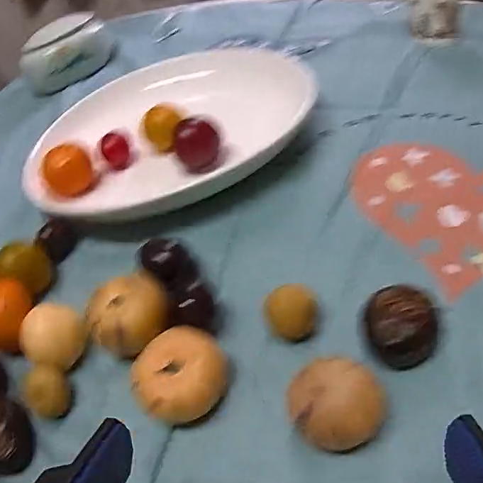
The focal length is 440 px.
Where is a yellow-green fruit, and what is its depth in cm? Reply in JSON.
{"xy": [289, 309], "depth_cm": 21.0}
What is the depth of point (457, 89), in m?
0.352
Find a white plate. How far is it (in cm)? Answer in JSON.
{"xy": [257, 94], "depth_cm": 36.3}
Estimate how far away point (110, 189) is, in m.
0.311
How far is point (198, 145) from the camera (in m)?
0.289
